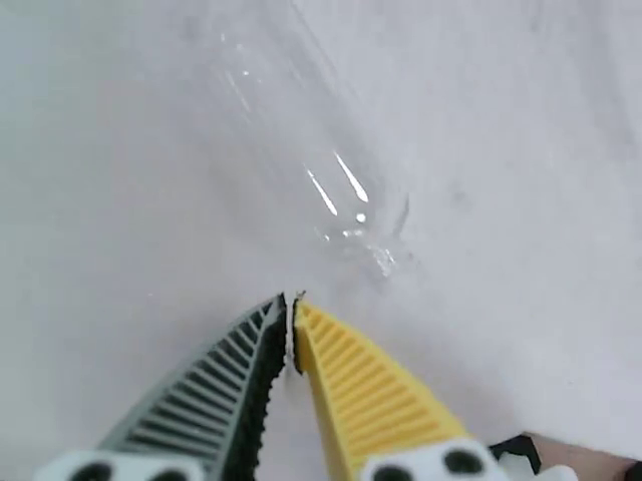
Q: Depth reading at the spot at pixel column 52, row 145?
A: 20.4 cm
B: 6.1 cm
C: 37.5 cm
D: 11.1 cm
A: A
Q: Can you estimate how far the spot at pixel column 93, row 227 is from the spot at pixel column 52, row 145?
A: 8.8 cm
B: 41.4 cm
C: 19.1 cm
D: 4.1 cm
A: D
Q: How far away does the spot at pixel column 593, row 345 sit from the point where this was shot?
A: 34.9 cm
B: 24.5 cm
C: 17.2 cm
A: C
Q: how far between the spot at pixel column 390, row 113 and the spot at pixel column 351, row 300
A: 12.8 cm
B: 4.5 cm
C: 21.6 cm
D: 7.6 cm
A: D
